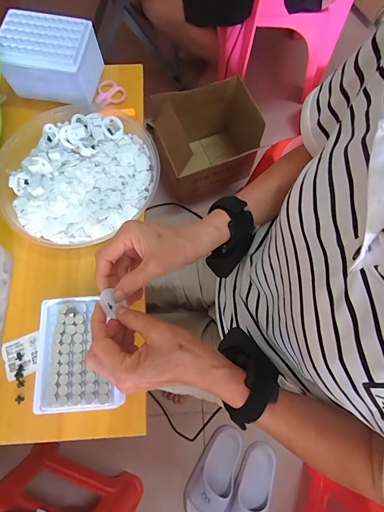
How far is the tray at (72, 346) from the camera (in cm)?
37.9
